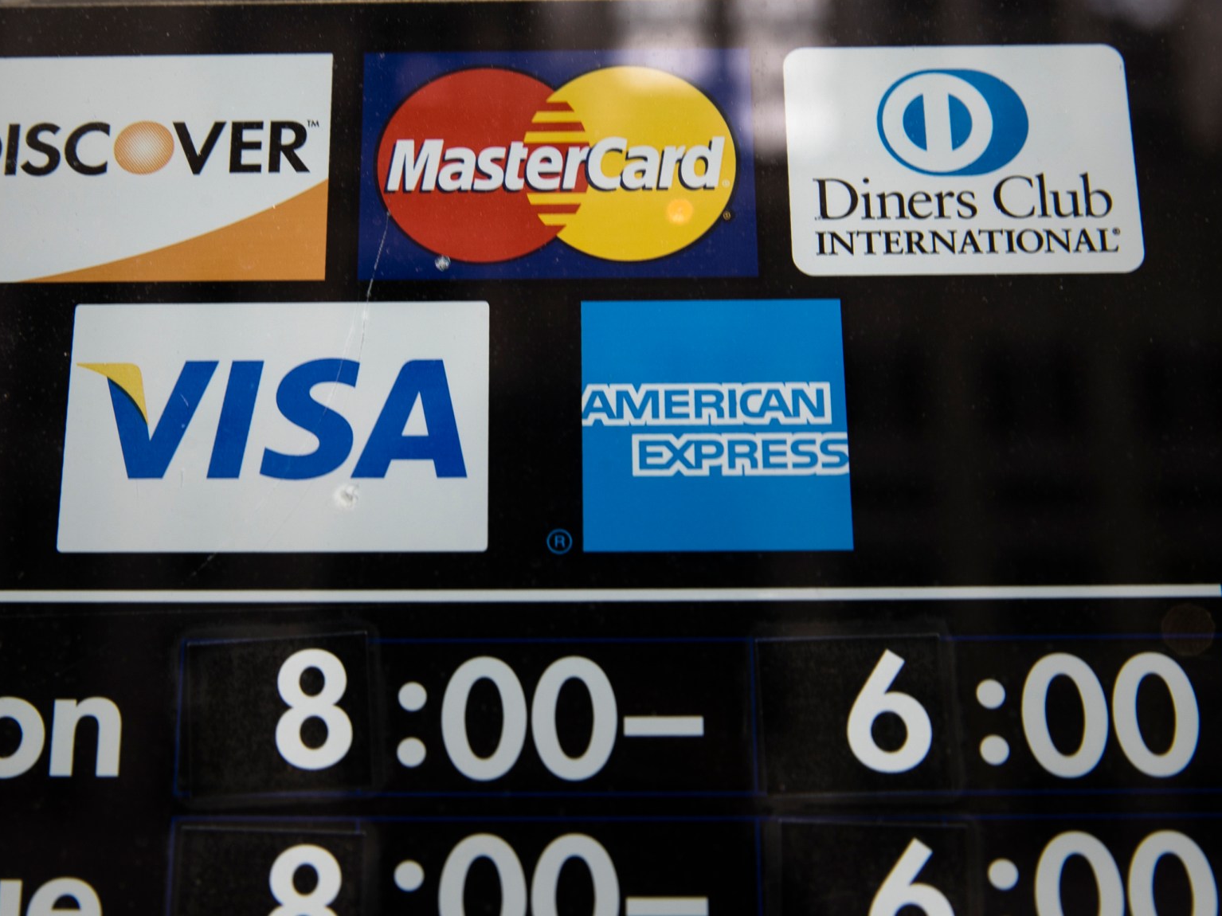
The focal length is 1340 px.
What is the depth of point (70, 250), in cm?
17.7
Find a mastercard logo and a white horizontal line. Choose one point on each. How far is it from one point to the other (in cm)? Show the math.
Mastercard logo: at (559, 166), depth ≈ 17.8 cm
White horizontal line: at (644, 596), depth ≈ 16.6 cm
Difference in the image plane ≈ 5.6 cm
Depth difference = 17.8 - 16.6 = 1.2 cm
Distance = √(difference in the image plane² + depth difference²) = √(5.6² + 1.2²) = 5.7 cm
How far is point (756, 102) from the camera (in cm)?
18.0
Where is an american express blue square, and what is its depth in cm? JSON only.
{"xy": [714, 427], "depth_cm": 16.9}
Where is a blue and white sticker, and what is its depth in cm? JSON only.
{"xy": [961, 159], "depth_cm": 17.6}
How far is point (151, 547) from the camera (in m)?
0.169
